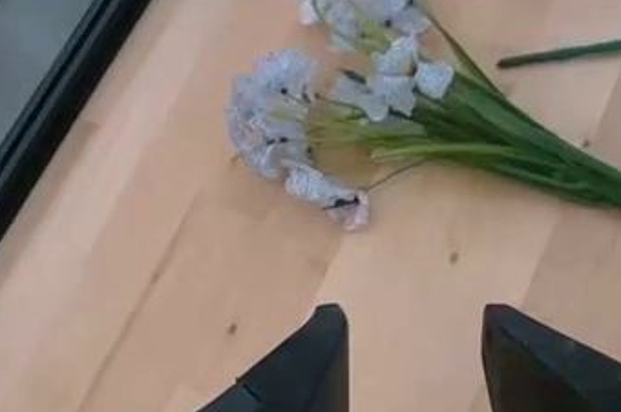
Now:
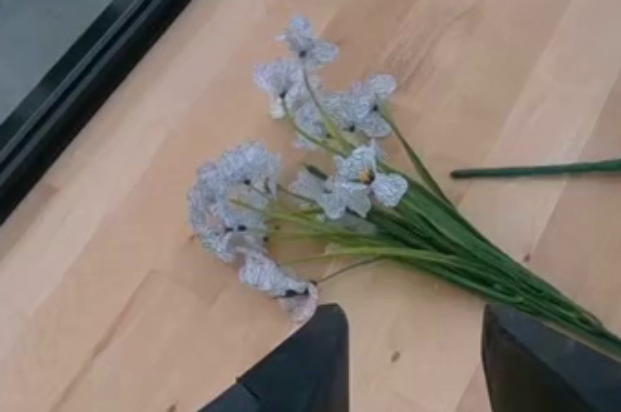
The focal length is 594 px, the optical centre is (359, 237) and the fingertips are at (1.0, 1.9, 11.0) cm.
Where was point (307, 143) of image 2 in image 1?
[342, 43]
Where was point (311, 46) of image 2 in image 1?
out of view
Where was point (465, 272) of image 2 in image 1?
[522, 163]
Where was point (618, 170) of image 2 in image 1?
out of view
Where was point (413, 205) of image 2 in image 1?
[461, 95]
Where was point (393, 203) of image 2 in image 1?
[440, 94]
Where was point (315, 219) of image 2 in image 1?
[358, 124]
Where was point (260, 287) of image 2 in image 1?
[308, 197]
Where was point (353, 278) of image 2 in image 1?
[403, 181]
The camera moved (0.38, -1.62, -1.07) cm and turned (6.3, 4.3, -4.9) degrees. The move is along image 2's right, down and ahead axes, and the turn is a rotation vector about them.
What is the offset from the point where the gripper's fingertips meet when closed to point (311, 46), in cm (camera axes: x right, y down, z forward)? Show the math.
In image 1: out of view, so can't triangulate
Depth ≈ 32.3 cm
Right of the camera = (x - centre x) × depth / focal length = (311 - 359) × 32.3 / 594 = -2.6 cm
Down from the camera = (y - centre y) × depth / focal length = (46 - 237) × 32.3 / 594 = -10.4 cm
From the fingertips = (right, down, depth) - fingertips = (-2.6, -10.4, 32.3) - (1.0, 1.9, 11.0) = (-3.6, -12.3, 21.3) cm
Between the fingers? no
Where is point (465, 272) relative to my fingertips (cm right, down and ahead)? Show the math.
In image 1: (522, 163)
Lens distortion: small
Corrected for the turn = (522, 163) rotated by (-6.3, -4.3, 4.9) degrees = (477, 241)
Shift in y = 241 - 272 = -31 px
Pixels from centre = 241 - 237 = 4 px
Depth = (focal length × move down - pixels from centre × move ahead) / shift = (594 × (-1.62) - 4 × (-1.07)) / (-31) = (-962.28 - (-4.28)) / (-31) = -958 / (-31) = 30.9 cm
Right of the camera = (x - centre x) × depth / focal length = (465 - 359) × 30.9 / 594 = 5.5 cm
Down from the camera = (y - centre y) × depth / focal length = (272 - 237) × 30.9 / 594 = 1.8 cm
From the fingertips = (right, down, depth) - fingertips = (5.5, 1.8, 30.9) - (1.0, 1.9, 11.0) = (4.5, -0.1, 19.9) cm
Between the fingers? no
